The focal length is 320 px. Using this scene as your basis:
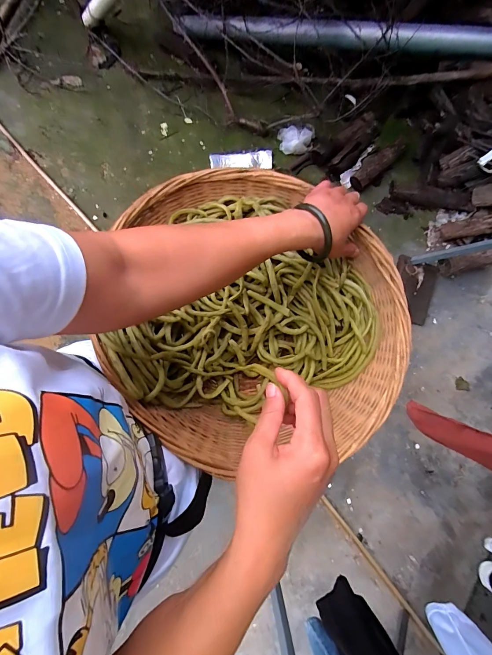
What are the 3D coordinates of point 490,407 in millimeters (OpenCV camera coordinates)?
(1066, 349, 1403)

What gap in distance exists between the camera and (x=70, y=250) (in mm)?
228

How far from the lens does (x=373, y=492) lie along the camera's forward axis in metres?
1.322

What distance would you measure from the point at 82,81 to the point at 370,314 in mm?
2097

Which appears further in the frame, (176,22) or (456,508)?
(176,22)

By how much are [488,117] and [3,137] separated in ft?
7.852

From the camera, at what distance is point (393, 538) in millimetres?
1314

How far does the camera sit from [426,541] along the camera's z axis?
1.312 m

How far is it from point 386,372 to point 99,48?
2232mm

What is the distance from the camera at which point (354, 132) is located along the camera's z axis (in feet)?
5.495

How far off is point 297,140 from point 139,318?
1.669m

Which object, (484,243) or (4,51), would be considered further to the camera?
(4,51)

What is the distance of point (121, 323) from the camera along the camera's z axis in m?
0.295

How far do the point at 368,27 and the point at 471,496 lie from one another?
216.9cm

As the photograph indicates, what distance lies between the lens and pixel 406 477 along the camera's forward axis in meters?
1.331

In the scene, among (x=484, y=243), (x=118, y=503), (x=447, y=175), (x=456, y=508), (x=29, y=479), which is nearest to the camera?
(x=29, y=479)

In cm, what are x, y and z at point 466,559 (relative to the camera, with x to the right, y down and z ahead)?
(86.9, 91.5, 127.0)

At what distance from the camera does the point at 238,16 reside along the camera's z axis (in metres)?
1.657

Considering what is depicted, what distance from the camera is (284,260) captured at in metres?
0.491

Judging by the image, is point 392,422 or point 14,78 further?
point 14,78

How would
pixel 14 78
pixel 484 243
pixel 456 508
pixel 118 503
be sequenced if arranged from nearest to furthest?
pixel 118 503, pixel 484 243, pixel 456 508, pixel 14 78

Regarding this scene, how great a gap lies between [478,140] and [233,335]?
1.784 m

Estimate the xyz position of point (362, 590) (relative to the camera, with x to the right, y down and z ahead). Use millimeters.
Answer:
(446, 1005, 1230)
